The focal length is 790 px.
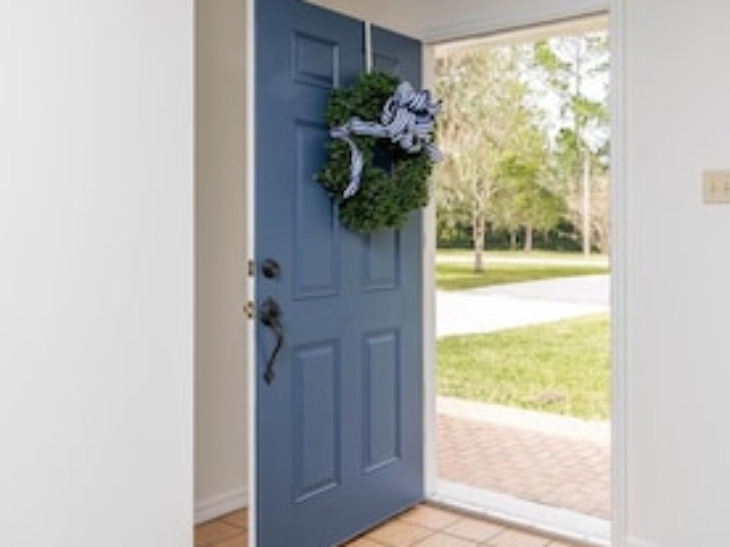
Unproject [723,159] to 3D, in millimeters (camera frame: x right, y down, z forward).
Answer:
(1179, -373, 2431)

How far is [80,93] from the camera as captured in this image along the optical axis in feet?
6.99

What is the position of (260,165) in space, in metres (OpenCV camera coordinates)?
(-0.32, -0.35, 2.59)

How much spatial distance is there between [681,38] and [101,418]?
2.13m

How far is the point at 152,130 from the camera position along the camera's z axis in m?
2.29

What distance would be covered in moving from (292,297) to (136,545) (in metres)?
0.87

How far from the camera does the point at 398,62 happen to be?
122 inches

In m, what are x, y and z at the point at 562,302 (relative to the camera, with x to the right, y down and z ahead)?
(2.53, 0.36, 9.79)

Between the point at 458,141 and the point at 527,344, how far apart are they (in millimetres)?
3492

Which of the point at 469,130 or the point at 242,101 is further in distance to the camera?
the point at 469,130

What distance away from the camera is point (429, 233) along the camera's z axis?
131 inches

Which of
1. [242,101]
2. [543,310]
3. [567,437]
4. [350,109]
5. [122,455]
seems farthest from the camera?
[543,310]

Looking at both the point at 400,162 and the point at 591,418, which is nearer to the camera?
the point at 400,162

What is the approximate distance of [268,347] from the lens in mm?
2663

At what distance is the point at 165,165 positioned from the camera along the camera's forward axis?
232 cm

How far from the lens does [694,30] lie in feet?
8.10

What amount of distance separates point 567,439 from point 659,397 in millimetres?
1685

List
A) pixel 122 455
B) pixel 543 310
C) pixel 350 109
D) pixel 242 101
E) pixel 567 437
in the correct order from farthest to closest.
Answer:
pixel 543 310, pixel 567 437, pixel 242 101, pixel 350 109, pixel 122 455

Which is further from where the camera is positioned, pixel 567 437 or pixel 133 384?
pixel 567 437

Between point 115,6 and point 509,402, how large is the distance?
3.82 metres

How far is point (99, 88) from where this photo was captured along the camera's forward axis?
216 centimetres

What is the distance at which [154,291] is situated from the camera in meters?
2.32

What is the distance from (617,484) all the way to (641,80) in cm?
144
